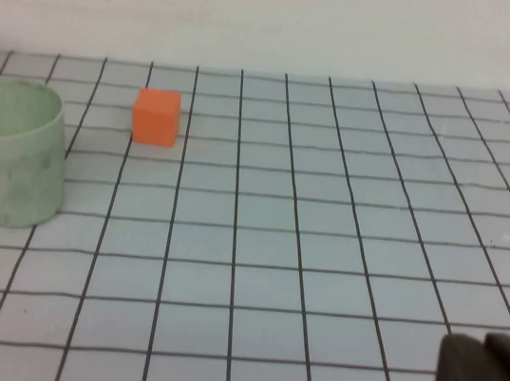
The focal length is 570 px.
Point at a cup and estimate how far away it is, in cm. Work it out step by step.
Pixel: (9, 153)
Edges: (7, 79), (7, 226)
Size in the image = 226 - 79 = 147 px
Actual size ≈ 10.6 cm
Depth = focal length * actual size / size in the image = 570 * 10.6 / 147 = 41.1 cm
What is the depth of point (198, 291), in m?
0.382
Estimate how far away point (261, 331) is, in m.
0.365
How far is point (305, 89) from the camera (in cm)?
59.3
